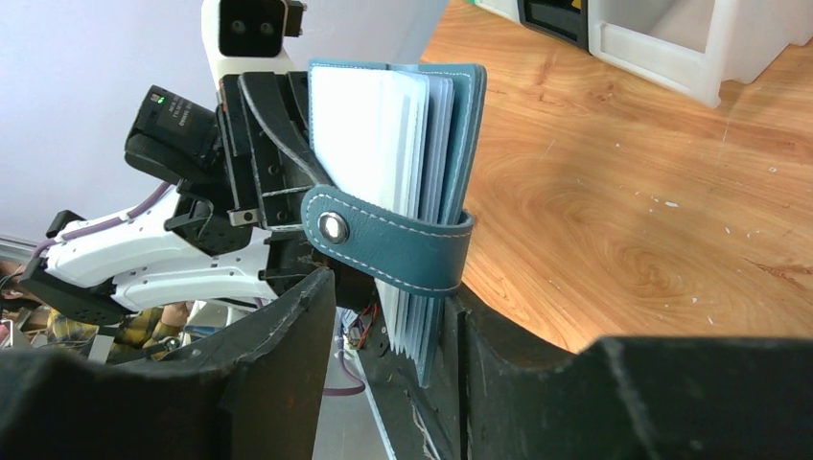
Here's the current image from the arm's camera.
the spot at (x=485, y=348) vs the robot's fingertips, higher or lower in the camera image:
lower
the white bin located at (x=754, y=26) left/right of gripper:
right
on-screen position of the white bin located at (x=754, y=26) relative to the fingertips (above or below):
above
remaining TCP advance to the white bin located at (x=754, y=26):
14.4 centimeters
